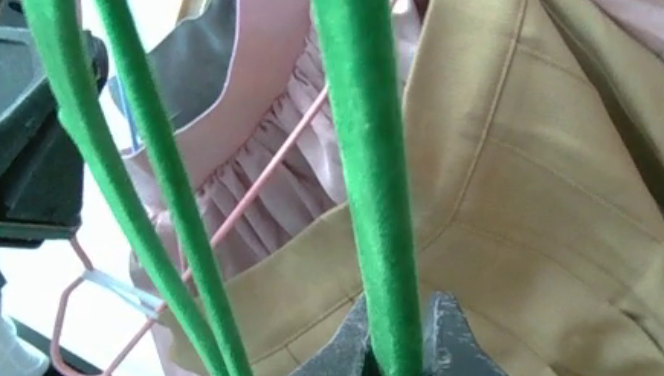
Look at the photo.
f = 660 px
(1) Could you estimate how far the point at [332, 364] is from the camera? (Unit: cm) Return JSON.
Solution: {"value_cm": 9.9}
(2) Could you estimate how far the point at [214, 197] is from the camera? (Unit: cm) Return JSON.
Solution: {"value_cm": 37.6}
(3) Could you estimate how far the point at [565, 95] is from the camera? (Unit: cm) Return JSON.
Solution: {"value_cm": 27.2}
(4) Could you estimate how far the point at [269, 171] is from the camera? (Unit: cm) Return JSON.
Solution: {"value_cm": 34.8}
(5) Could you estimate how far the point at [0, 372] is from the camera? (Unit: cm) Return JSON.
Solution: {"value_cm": 47.9}
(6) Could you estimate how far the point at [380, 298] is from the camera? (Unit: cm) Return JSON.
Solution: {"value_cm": 8.9}
